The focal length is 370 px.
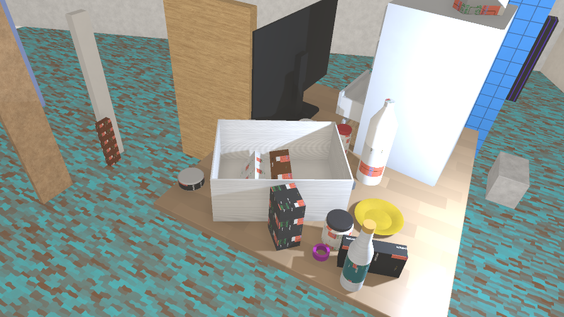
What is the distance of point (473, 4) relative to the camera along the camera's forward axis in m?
1.02

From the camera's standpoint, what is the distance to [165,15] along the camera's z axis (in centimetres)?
217.5

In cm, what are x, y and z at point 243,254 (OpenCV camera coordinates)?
(-22.2, 55.9, 214.9)

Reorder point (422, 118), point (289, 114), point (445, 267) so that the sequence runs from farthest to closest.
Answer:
point (289, 114) → point (422, 118) → point (445, 267)

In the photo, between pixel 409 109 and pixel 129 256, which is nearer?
pixel 409 109

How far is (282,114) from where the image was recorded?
5.196 ft

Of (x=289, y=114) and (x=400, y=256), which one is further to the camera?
(x=289, y=114)

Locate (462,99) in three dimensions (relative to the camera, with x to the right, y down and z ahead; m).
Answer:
(0.536, -0.174, 1.092)

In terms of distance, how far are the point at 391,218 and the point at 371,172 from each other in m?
0.17

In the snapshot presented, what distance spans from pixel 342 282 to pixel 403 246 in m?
0.19

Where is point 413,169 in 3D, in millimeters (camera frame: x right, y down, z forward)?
(466, 39, 1309)

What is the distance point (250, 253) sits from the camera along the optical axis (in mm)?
1051

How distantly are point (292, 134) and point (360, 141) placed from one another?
0.898 feet

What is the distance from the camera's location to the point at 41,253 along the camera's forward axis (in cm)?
206.5

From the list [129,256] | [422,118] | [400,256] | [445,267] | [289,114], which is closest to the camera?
[400,256]

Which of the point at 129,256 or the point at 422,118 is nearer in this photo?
the point at 422,118

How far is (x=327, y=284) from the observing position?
969mm

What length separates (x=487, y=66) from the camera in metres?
1.02

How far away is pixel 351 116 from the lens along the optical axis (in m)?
1.37

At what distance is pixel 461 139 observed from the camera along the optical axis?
1.54 m

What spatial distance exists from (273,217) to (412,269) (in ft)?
1.35

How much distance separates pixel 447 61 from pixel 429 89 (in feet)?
0.33

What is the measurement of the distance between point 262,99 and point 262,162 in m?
0.26
